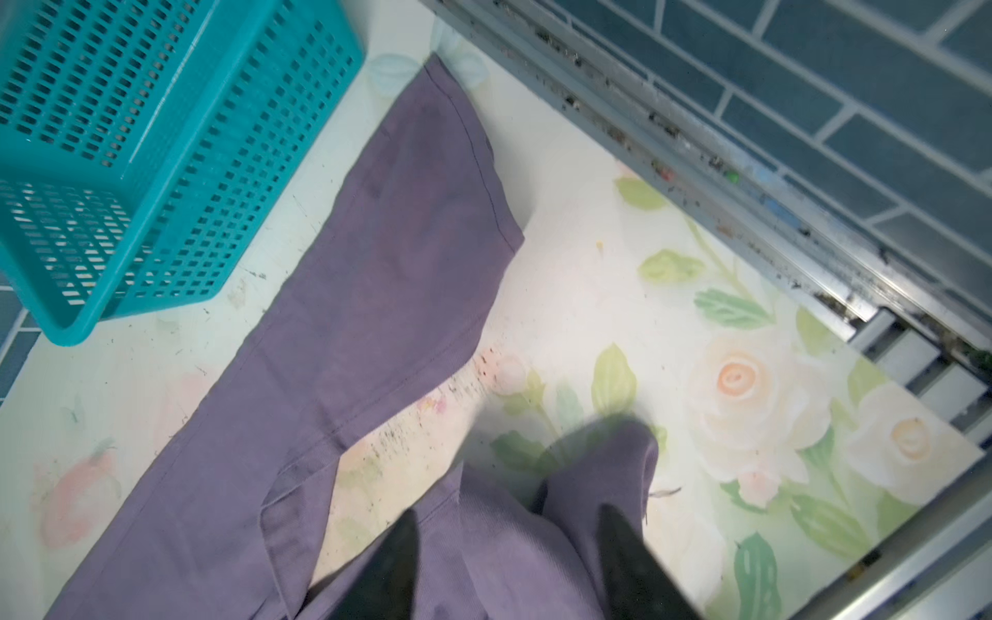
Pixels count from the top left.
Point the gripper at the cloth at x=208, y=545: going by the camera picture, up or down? Down
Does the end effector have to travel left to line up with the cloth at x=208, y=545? Yes
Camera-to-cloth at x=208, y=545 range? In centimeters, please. 36.1 centimeters
